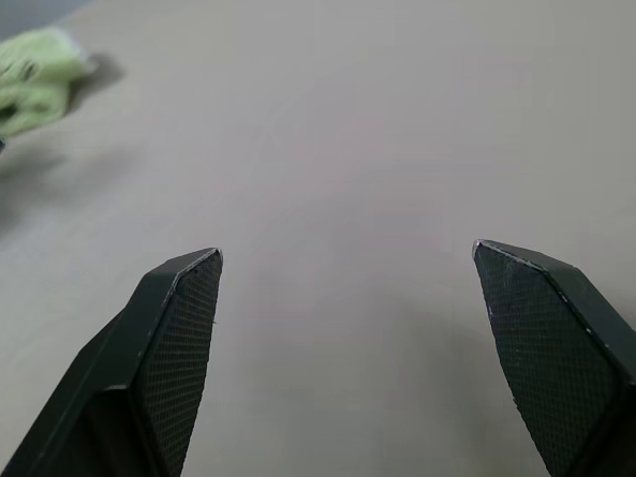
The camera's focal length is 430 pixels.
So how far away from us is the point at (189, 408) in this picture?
Roughly 0.075 m.

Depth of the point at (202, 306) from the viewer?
The point at (202, 306) sits about 0.086 m away.

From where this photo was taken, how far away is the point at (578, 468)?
Somewhere near 0.066 m.

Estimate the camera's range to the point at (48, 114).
Its depth is about 0.387 m.

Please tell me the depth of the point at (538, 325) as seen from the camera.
That's 0.076 m.

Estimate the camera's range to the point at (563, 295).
The point at (563, 295) sits about 0.070 m away.

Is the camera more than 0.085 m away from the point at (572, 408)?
no

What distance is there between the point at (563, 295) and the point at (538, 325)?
Around 0.008 m, point to point.

